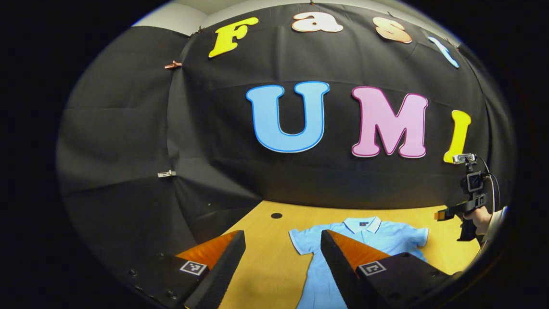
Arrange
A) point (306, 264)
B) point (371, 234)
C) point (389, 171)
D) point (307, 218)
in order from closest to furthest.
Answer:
point (306, 264), point (371, 234), point (389, 171), point (307, 218)

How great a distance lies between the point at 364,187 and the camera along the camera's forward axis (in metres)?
0.59

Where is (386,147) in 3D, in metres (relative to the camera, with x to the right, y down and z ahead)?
(0.429, -0.040, 0.491)

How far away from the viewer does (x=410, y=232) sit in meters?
0.36

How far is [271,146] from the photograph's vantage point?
24.76 inches

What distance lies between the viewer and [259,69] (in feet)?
1.84

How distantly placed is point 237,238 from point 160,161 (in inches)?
28.67

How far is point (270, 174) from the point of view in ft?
2.32

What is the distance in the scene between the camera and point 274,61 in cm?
53.6

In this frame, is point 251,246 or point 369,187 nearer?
point 251,246

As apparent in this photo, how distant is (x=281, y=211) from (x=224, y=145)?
44.2cm

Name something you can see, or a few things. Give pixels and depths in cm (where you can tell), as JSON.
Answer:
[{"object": "black booth wall", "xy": [121, 130]}, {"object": "wooden table", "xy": [265, 275], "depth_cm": 29.9}, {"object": "light blue shirt", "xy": [381, 237], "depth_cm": 39.7}]

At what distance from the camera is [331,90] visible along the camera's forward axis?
19.84 inches

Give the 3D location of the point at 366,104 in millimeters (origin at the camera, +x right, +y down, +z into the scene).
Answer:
(332, -218, 475)

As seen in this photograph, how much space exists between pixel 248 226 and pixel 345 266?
0.57 meters

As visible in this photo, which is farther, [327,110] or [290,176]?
[290,176]

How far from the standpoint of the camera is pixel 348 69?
46.0cm

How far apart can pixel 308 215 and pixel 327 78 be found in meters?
0.66
